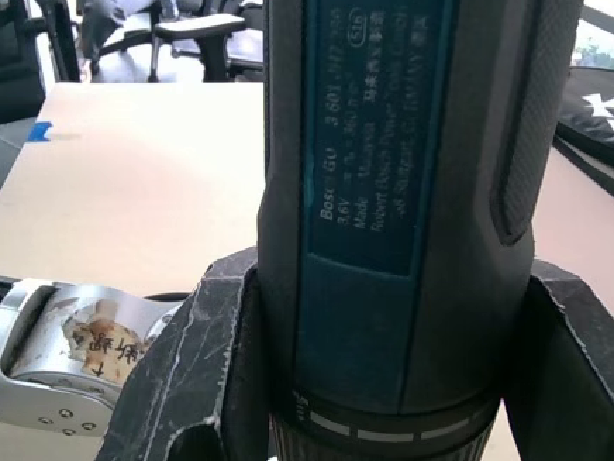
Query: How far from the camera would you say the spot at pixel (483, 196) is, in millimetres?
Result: Close to 60 mm.
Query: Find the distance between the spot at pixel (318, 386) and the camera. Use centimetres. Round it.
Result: About 7 cm.
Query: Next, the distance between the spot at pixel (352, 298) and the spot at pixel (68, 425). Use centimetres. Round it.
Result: I get 21 cm.
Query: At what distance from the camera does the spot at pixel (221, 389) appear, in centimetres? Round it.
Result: About 6 cm.
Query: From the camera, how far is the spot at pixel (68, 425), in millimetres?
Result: About 232 mm.
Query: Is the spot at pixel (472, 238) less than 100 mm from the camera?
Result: yes
